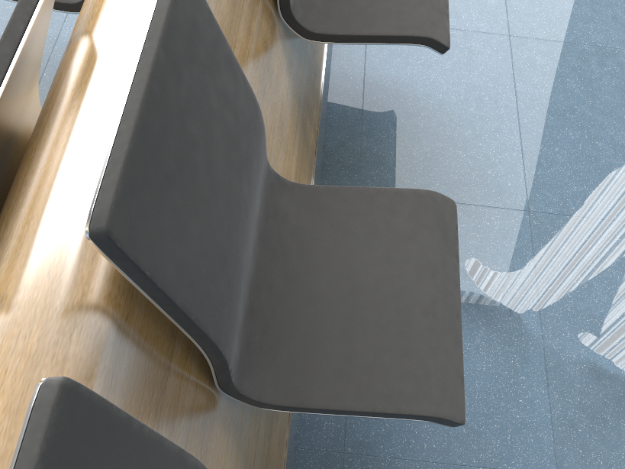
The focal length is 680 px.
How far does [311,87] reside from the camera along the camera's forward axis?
1.94 metres

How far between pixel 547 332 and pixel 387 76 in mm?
958

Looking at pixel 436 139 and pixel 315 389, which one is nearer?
pixel 315 389

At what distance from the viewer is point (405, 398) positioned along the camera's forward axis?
1182mm

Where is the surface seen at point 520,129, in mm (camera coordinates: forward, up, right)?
(2110, 325, 644)

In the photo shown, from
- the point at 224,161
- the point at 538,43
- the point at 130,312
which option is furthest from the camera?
the point at 538,43

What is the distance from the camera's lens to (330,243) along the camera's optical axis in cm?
137

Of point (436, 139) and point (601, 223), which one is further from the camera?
point (436, 139)

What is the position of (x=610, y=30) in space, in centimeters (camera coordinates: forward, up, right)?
(240, 72, 105)

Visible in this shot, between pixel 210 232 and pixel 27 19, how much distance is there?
38cm

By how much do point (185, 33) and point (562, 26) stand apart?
1.81 metres

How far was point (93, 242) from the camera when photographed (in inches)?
30.2

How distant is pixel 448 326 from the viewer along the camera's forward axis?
1273mm

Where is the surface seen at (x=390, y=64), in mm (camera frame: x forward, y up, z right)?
(2221, 554, 254)

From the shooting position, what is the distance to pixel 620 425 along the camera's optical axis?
161 cm

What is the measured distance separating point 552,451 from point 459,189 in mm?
759

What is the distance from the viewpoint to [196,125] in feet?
3.26

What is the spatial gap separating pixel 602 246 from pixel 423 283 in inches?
16.5

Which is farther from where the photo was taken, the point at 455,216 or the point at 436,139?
the point at 436,139

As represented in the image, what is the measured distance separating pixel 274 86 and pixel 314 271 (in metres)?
0.51

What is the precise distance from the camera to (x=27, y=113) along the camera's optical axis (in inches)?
48.4

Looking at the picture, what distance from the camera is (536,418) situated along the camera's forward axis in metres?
1.61

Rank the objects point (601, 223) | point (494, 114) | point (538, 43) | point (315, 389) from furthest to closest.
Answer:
1. point (538, 43)
2. point (494, 114)
3. point (601, 223)
4. point (315, 389)
